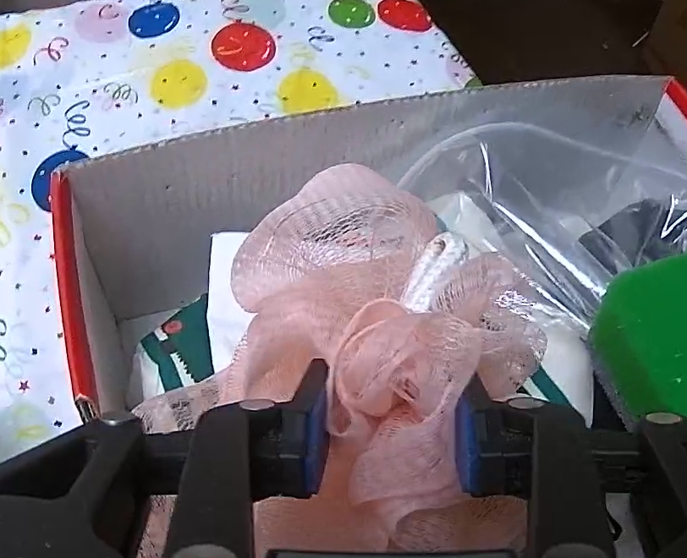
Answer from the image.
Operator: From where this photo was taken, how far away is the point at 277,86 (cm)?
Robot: 38.3 centimeters
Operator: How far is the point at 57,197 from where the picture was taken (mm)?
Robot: 197 millimeters
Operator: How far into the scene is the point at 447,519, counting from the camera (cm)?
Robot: 13.6 centimeters
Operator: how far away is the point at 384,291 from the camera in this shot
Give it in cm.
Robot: 16.3 centimeters
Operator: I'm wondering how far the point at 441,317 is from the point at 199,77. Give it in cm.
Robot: 29.5 centimeters
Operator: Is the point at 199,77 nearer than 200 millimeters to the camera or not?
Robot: no
